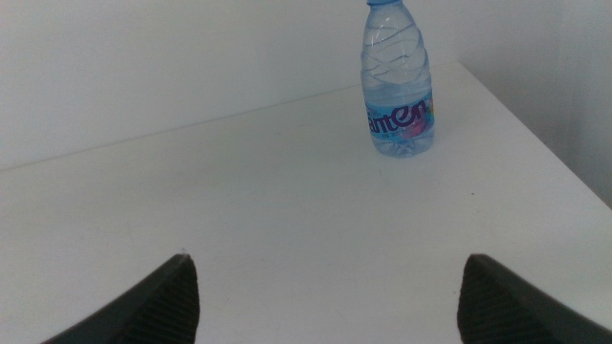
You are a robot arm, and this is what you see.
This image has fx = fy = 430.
- distance camera the bottle near <399, 81>
- It's roughly 39.5 cm from the lens.
- Is the surface at <119, 279> further back in the scene than the surface at <195, 147>? (yes/no)
- no
- Which is the closer of the two, the surface at <151, 93> or the surface at <112, 191>?
- The surface at <112, 191> is closest.
